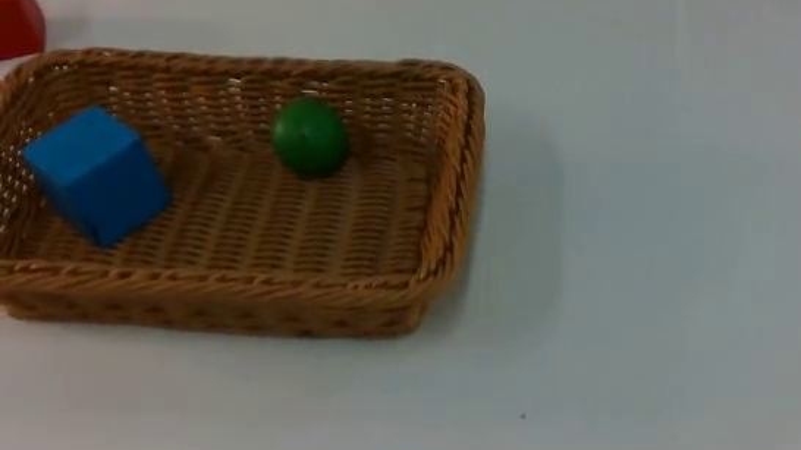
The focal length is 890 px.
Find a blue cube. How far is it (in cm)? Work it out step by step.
Pixel: (96, 172)
Edge pixels: (66, 121), (132, 232)
Span in the image = sqrt((132 - 66)^2 + (232 - 121)^2) = 129 px
True span: about 7.0 cm
Distance from the camera = focal length * true span / span in the image = 890 * 7.0 / 129 = 48.3 cm
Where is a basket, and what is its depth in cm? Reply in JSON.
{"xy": [448, 200], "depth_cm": 45.3}
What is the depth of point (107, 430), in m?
0.45
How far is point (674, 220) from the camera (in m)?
0.52
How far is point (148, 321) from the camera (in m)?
0.48
